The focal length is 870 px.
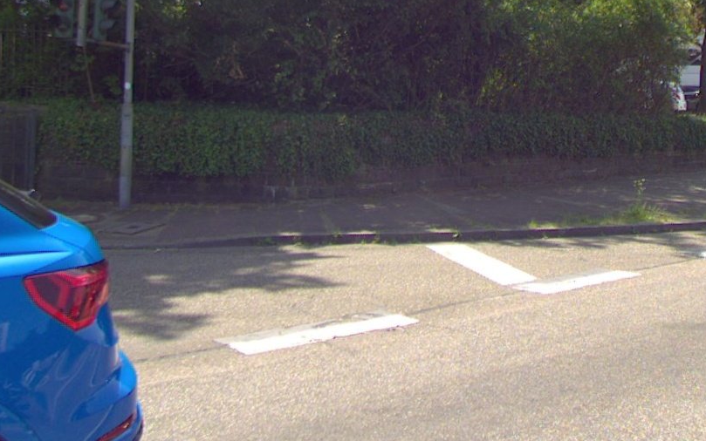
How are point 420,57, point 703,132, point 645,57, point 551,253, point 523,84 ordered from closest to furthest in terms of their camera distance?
point 551,253 → point 420,57 → point 523,84 → point 645,57 → point 703,132

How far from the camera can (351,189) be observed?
46.1ft

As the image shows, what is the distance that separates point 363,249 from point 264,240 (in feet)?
4.33

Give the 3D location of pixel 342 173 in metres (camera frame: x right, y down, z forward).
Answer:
(-0.16, -0.73, 13.79)

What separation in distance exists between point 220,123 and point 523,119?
20.5 feet

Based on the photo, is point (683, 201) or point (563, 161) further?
point (563, 161)

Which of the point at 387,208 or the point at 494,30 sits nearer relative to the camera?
the point at 387,208

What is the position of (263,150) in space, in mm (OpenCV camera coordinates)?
(-1358, -1046, 13459)

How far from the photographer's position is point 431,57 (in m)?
16.5

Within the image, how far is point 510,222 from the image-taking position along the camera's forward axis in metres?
11.4

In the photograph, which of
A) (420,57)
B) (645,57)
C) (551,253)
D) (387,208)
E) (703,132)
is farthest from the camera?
(703,132)

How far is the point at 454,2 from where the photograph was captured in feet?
46.4

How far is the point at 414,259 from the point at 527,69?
28.9 feet

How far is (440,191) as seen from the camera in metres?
15.0

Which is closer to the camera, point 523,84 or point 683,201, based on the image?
point 683,201

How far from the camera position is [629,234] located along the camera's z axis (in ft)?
36.5

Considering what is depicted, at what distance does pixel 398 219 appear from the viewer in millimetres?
11654

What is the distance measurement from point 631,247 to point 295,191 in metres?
5.49

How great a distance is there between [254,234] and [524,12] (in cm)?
833

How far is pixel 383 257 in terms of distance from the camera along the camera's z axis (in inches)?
370

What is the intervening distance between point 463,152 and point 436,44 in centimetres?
210

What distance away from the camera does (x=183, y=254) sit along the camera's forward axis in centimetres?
976

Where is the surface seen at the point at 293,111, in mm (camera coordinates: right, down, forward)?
(-965, -1719, 14154)
